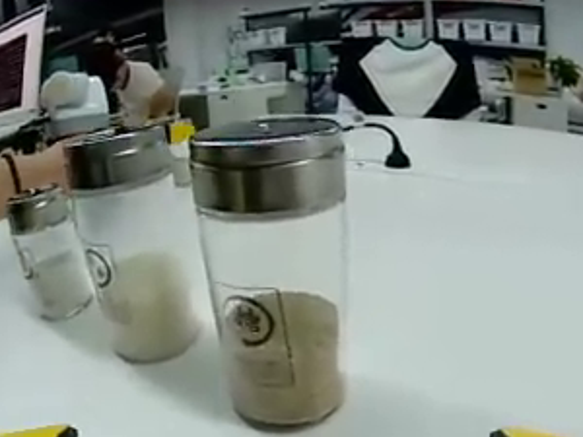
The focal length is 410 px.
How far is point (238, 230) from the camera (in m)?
0.128
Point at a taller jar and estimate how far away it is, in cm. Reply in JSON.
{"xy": [269, 177], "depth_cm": 12.0}
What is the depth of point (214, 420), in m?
0.172
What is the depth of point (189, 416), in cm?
17.5
